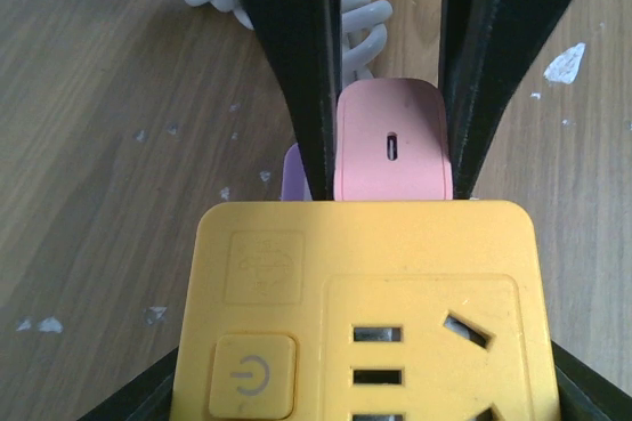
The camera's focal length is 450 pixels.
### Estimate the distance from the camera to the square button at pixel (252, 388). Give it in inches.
2.6 inches

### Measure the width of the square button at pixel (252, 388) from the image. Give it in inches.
0.5 inches

